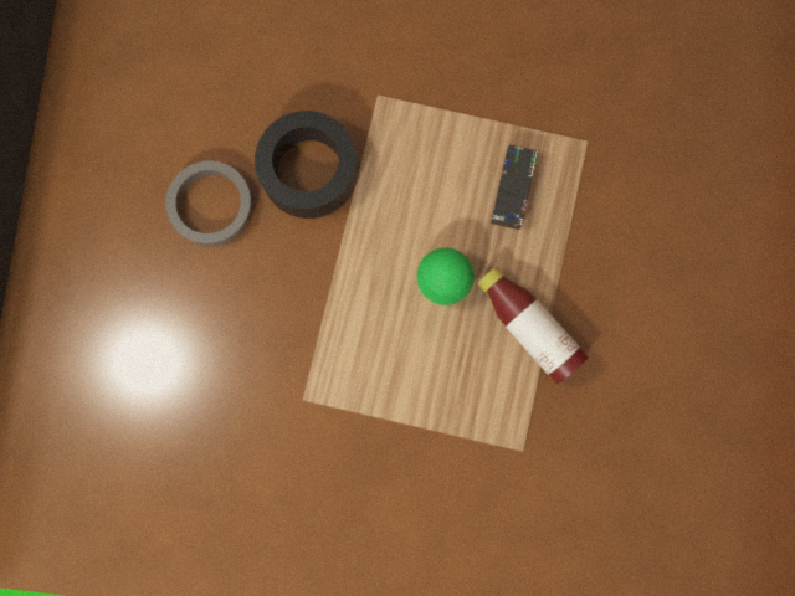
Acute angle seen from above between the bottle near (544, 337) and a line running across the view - 49°
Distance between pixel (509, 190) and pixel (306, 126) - 9.7 inches
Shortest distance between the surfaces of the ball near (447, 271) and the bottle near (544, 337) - 0.2 inches
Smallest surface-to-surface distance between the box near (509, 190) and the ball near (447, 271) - 2.2 inches
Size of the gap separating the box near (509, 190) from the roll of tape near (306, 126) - 6.5 inches
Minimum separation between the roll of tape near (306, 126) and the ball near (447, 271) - 4.6 inches
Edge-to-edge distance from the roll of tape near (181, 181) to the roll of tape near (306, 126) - 0.6 inches
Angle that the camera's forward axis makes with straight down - 8°
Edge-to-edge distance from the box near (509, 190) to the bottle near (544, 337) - 2.1 inches
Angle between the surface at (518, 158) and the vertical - 90°
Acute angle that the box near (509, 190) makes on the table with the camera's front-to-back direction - 15°
